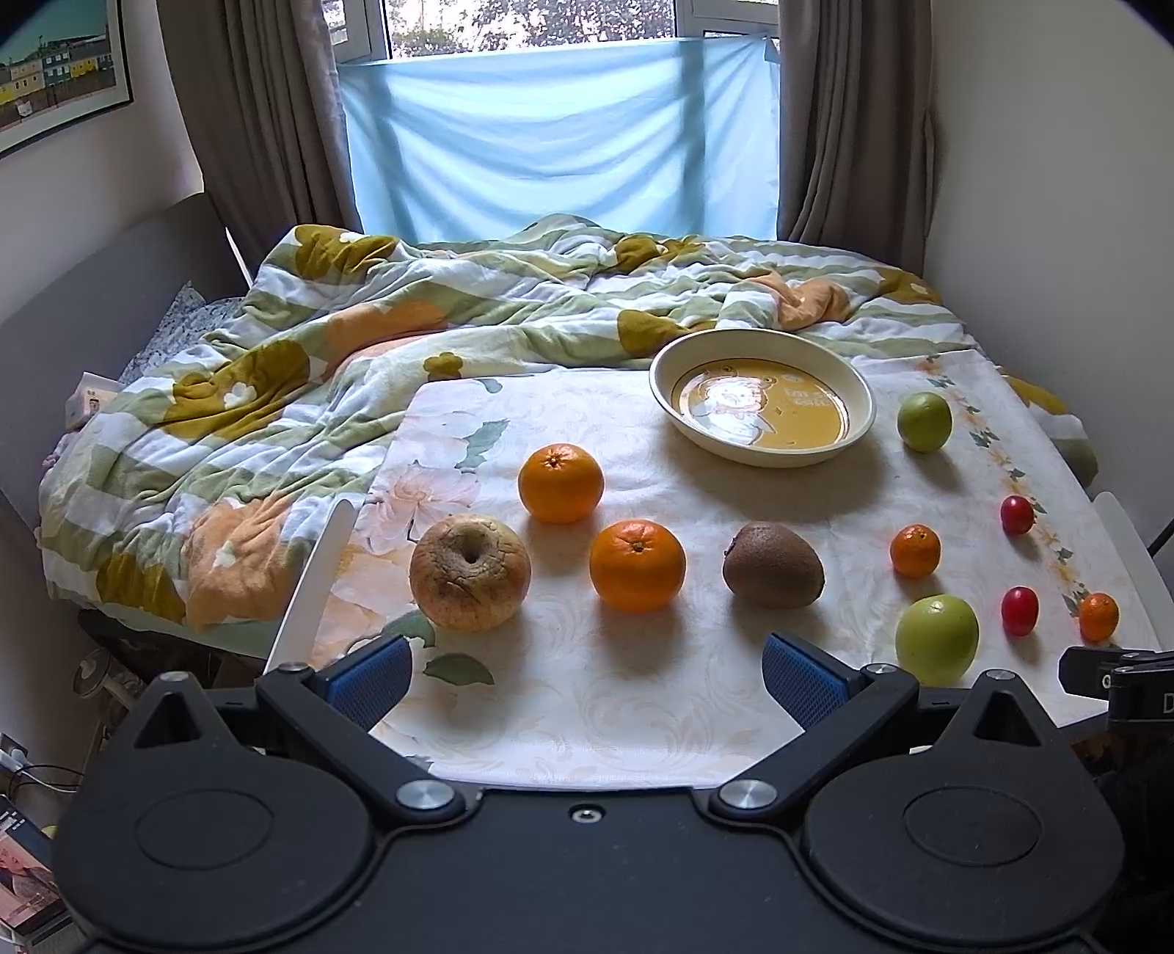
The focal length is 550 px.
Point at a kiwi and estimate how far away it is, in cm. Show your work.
Location: (772, 568)
Endpoints: (763, 604), (788, 528)
Apparent size = √((788 − 763)² + (604 − 528)²) = 80 px
Physical size ≈ 4.7 cm
Distance from the camera = focal length × physical size / apparent size = 550 × 4.7 / 80 = 32.3 cm
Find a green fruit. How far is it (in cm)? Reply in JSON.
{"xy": [939, 627], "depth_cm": 24.5}
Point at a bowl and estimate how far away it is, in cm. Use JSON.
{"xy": [698, 349], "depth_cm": 49.2}
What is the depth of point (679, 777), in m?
0.246
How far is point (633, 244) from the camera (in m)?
1.185
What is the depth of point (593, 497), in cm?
36.2
